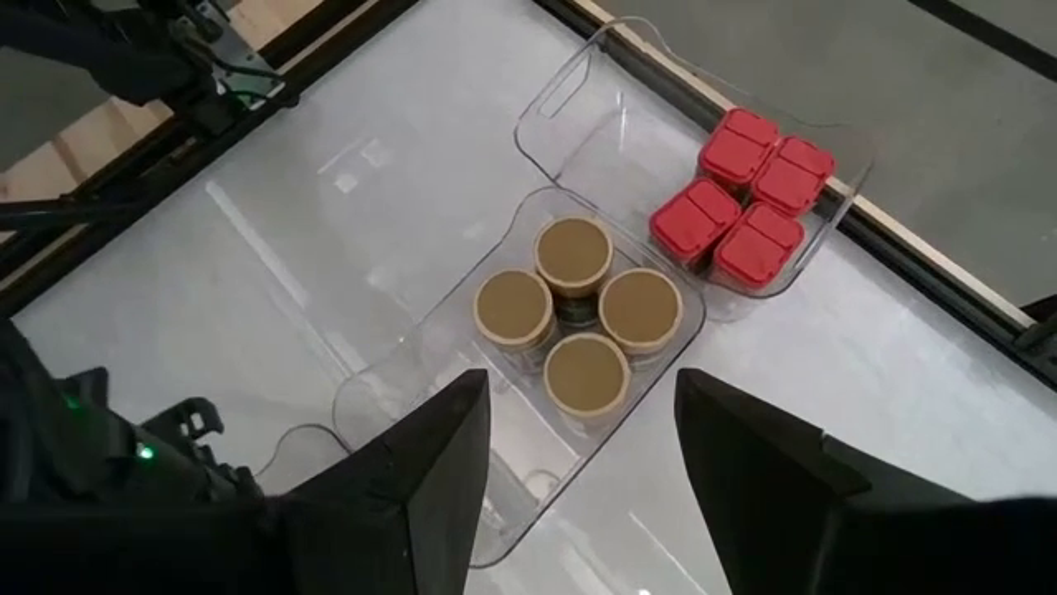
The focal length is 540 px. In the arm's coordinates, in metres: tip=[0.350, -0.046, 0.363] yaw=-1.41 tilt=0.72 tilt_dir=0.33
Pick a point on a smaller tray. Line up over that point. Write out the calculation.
Smaller tray: pixel (540, 448)
Where the gripper would land: (612, 467)
Offset right in the image ≈ -0.061 m
Offset up in the image ≈ 0.015 m
Image right, in the arm's axes = (cos(yaw), sin(yaw)) = (cos(-1.41), sin(-1.41)) = (0.160, -0.987)
Image up, in the arm's axes = (-sin(yaw), cos(yaw)) = (0.987, 0.160)
Move = offset right · image right + offset up · image up = -0.061 · (0.160, -0.987) + 0.015 · (0.987, 0.160) = (0.005, 0.063) m
Goal = tip + move = (0.350, -0.046) + (0.005, 0.063) = (0.355, 0.017) m
Length of the move = √(0.005² + 0.063²) = 0.063 m
Lined up before moving (within 0.02 m)? 0.063 ≥ 0.02, so no
